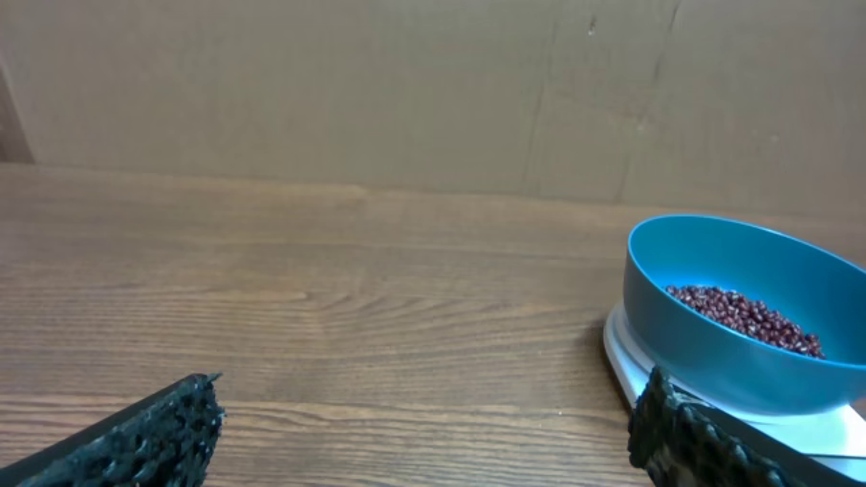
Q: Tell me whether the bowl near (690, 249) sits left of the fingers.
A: Nope
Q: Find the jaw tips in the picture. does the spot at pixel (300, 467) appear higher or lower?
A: Lower
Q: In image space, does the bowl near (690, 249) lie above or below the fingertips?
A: Above
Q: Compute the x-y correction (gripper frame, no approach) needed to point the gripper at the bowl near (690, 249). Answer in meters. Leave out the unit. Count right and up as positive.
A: [0.215, -0.093]
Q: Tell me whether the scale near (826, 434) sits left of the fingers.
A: Nope
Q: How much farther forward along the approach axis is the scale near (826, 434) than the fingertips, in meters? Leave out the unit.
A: 0.124
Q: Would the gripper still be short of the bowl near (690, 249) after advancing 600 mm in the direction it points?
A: Nope
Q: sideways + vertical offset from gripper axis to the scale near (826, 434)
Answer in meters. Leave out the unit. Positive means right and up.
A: [0.247, -0.156]
